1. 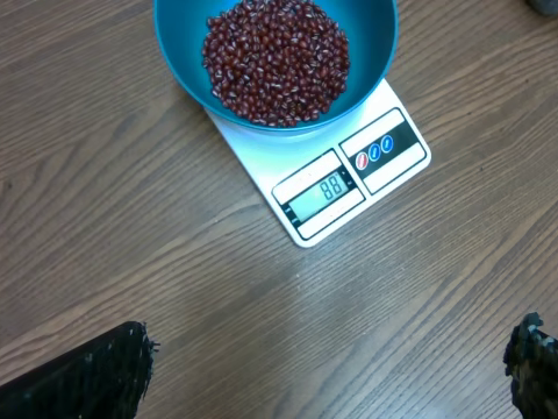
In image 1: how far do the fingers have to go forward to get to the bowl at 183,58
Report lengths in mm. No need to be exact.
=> 225 mm.
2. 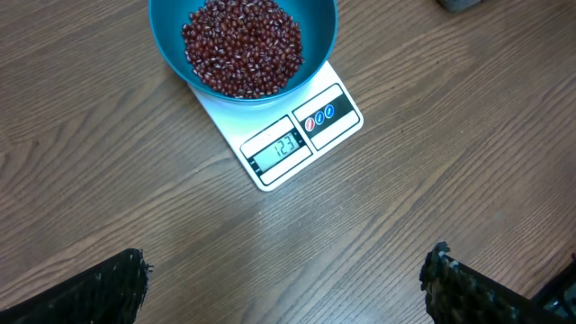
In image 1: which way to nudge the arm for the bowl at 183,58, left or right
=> Left.
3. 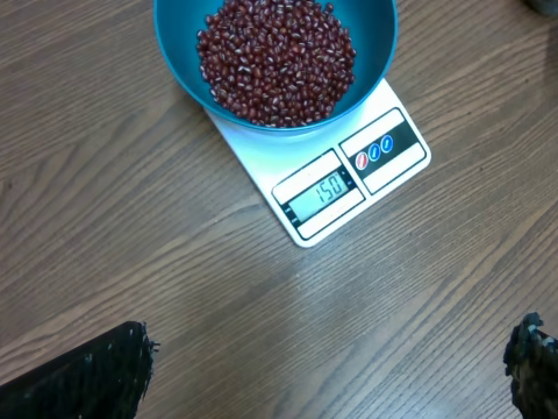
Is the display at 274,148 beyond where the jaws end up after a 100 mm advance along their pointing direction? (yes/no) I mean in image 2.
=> Yes.
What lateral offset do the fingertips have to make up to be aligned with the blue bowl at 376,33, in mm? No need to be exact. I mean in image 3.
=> 32 mm right.
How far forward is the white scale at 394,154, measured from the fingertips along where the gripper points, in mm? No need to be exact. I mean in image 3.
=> 264 mm.
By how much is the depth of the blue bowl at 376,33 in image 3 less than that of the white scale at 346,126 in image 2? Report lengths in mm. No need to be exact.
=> 55 mm.
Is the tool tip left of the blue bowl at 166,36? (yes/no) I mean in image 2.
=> No.
